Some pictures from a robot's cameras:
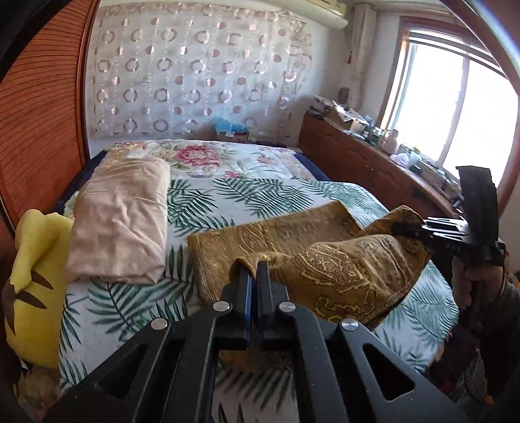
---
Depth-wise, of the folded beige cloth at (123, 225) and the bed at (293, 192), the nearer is the folded beige cloth.
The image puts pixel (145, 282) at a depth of 0.19 m.
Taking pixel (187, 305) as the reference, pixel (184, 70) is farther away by 1.20 m.
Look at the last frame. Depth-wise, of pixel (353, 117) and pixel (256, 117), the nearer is pixel (353, 117).
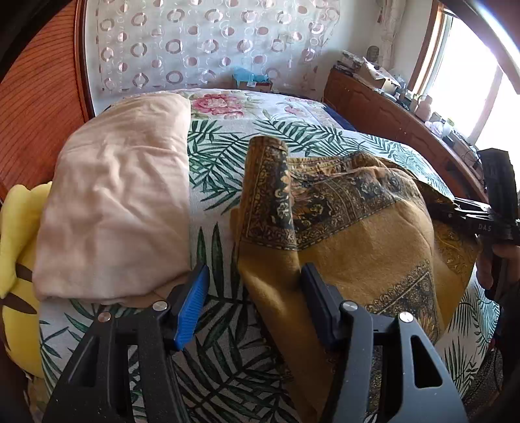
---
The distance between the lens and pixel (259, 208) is 0.11 m.
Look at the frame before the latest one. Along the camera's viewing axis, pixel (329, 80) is 1.81 m out.
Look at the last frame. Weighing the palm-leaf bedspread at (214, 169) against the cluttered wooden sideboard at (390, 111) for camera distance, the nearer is the palm-leaf bedspread.
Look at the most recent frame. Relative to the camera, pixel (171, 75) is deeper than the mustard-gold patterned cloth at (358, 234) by 1.19 m.
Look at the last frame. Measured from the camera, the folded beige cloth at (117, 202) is 0.11 m away.
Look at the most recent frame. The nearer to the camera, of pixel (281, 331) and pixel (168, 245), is pixel (281, 331).
